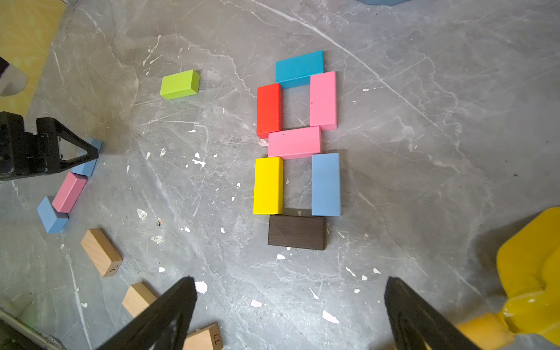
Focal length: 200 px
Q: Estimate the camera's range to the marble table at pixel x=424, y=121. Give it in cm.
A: 19.8
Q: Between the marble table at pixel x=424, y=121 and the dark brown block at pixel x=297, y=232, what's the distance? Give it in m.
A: 0.165
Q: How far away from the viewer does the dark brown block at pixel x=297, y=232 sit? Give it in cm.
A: 20.0
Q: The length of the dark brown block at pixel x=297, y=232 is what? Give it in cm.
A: 5.8
